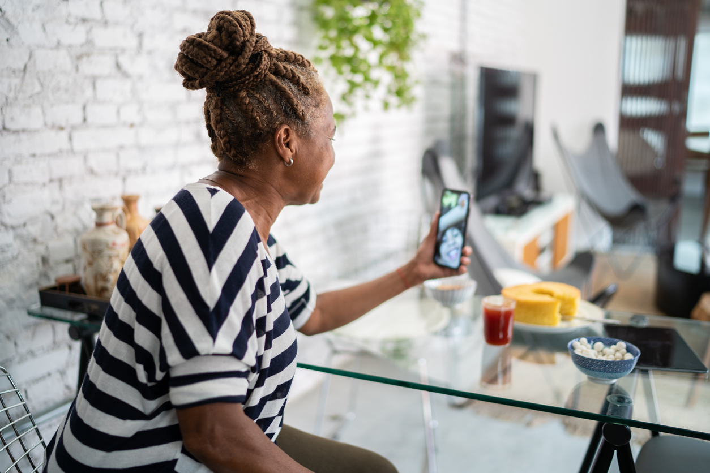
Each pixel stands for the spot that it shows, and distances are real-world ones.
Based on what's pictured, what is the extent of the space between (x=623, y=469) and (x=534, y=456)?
105cm

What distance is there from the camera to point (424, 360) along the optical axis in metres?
1.24

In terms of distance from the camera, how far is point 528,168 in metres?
4.41

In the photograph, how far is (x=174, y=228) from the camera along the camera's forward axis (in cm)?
82

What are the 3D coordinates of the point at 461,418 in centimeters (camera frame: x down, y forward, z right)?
(73, 227, 43)

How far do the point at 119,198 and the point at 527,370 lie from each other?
1218 mm

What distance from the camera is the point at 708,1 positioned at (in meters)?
5.60

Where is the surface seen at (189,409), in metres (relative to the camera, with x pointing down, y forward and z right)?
(0.24, 0.79, -0.23)

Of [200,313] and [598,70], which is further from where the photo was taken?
[598,70]

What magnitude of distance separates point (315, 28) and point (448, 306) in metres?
1.48

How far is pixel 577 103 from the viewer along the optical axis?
4.98 metres

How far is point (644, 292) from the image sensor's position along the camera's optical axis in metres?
3.96

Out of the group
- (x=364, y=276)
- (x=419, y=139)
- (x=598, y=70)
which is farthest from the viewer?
(x=598, y=70)

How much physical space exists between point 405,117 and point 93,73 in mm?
1947

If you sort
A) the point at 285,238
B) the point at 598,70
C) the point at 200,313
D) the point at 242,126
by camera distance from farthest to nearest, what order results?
the point at 598,70, the point at 285,238, the point at 242,126, the point at 200,313

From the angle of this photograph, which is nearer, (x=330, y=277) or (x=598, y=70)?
(x=330, y=277)

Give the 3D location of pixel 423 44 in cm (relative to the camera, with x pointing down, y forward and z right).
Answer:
(-109, 323, 39)

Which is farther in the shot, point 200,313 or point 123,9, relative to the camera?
point 123,9

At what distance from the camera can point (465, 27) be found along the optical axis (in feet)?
12.6

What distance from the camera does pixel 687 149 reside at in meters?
4.82

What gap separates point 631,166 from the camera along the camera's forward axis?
16.3 feet

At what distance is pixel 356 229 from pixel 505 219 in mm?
1168

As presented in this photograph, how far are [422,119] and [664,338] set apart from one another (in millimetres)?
2359
